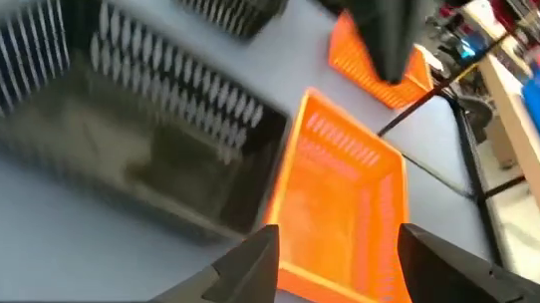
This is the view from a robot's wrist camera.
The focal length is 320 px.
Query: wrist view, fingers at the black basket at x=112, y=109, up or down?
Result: Up.
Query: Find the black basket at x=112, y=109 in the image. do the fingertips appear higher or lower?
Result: Lower.
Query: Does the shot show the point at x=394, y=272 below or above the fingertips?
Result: Below.
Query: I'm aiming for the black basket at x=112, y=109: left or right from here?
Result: Left.
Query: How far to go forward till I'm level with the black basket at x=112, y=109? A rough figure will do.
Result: 5 inches.
